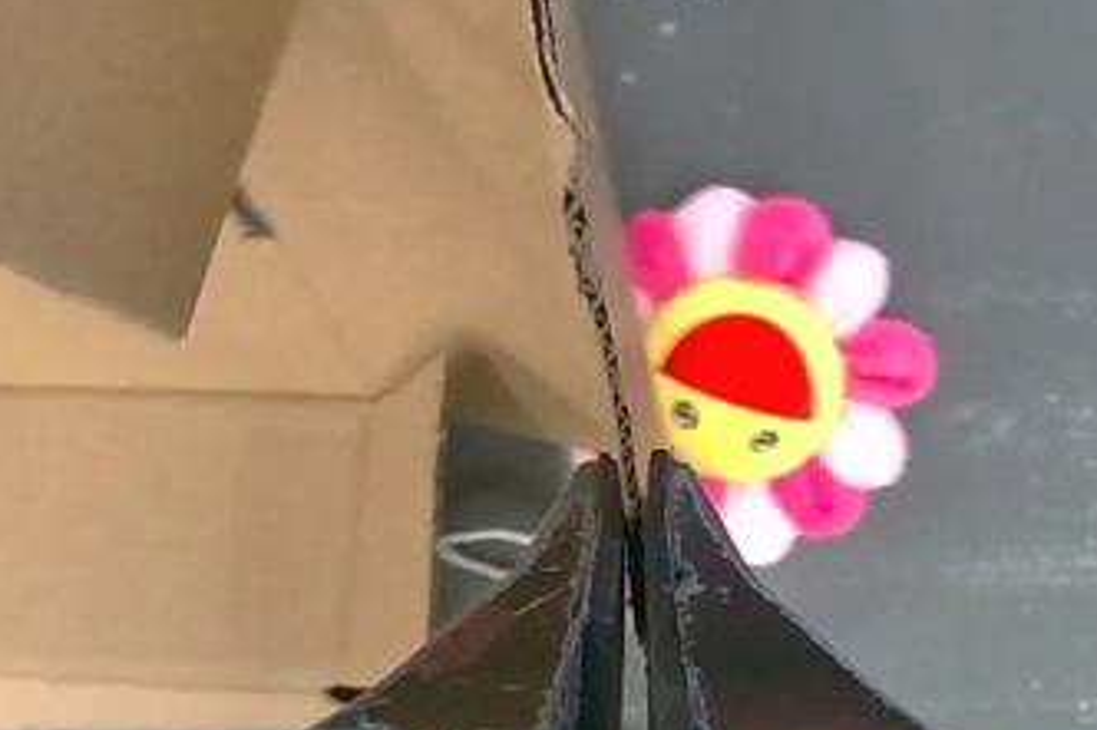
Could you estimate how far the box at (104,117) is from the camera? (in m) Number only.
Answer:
0.140
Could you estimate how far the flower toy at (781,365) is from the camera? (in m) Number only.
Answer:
0.244
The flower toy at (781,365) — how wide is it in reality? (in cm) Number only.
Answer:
4.6
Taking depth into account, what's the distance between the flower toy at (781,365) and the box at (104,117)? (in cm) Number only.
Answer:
13.6
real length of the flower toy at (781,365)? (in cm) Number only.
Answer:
7.1
